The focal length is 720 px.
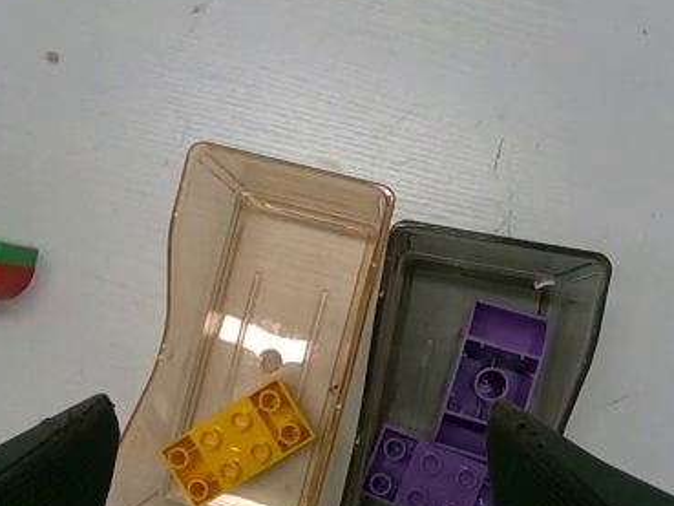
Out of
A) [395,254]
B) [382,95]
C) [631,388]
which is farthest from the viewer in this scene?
[382,95]

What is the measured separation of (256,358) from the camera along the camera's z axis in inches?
12.93

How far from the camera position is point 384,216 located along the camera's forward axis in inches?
10.42

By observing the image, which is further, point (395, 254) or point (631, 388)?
point (631, 388)

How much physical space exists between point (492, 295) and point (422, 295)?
0.101 ft

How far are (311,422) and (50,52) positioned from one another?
21.7 cm

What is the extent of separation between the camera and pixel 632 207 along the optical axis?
320 millimetres

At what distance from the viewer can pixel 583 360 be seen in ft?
0.843

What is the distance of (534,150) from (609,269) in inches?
3.51

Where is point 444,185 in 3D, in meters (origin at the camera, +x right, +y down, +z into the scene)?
(0.049, -0.030, 0.330)

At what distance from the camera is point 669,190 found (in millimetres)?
320

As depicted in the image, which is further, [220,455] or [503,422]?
[220,455]

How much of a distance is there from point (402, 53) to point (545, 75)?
0.212ft

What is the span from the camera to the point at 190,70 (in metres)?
0.347

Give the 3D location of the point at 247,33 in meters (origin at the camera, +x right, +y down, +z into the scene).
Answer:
(-0.042, -0.101, 0.346)

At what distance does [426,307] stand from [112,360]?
0.150m

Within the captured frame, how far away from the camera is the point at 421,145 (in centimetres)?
33.2

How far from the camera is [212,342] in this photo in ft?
1.087

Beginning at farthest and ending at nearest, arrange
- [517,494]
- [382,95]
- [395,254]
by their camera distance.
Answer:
[382,95]
[395,254]
[517,494]

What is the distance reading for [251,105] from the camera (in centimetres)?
34.2

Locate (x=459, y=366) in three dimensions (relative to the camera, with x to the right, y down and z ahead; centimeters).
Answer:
(4.8, 4.5, 28.0)

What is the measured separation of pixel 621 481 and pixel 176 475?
0.245 metres

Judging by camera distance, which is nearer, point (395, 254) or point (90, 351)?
point (395, 254)
